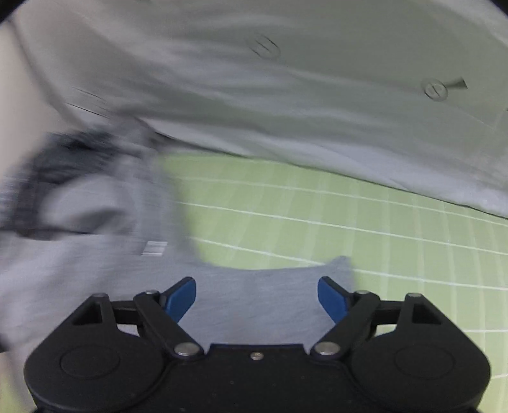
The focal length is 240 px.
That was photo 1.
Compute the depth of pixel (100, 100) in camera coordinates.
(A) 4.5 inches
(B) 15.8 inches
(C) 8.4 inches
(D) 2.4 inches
B
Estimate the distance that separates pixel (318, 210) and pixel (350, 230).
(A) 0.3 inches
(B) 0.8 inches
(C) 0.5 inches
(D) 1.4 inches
D
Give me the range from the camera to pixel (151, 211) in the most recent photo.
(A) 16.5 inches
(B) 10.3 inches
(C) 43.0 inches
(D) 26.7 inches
B
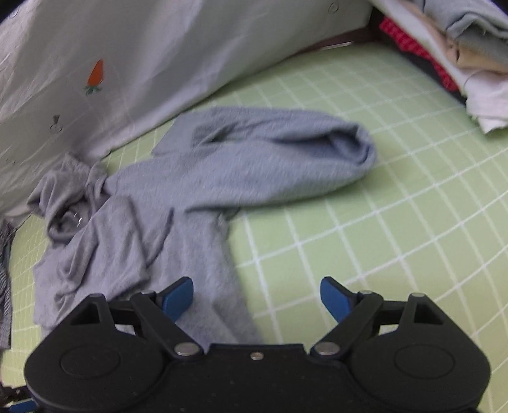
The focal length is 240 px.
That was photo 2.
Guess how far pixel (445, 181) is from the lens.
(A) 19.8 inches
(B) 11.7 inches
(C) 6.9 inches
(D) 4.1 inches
C
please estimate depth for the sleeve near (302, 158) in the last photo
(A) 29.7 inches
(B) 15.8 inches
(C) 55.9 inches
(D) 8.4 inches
D
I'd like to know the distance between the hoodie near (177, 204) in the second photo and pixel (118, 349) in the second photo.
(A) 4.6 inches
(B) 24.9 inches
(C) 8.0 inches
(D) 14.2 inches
C
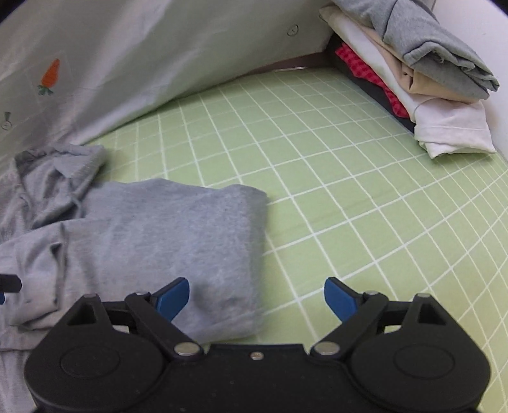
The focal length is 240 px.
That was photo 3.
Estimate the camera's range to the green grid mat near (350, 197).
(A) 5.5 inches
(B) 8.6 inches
B
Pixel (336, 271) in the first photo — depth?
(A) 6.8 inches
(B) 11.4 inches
A
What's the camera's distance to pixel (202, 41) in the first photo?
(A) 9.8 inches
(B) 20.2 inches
A
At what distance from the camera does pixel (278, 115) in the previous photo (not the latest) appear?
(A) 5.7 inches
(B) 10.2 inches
B
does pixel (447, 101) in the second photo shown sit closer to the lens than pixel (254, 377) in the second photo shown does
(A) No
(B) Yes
A
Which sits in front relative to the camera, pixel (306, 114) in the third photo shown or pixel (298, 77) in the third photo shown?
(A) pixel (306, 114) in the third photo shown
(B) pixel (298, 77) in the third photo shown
A
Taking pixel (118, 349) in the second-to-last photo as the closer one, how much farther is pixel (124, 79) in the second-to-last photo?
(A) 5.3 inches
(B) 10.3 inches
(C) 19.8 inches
B
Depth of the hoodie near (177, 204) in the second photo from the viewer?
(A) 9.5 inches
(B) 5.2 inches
A
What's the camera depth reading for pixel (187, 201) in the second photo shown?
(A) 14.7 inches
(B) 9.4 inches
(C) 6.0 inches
B
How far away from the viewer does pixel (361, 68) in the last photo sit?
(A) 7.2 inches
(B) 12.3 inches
B
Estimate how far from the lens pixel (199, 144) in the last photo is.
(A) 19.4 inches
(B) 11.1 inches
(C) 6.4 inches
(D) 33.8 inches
B
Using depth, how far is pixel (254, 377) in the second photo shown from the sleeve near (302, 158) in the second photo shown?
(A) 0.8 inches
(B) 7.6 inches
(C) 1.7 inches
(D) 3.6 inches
B
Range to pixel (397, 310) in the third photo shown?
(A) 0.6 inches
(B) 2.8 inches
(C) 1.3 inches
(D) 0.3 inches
B
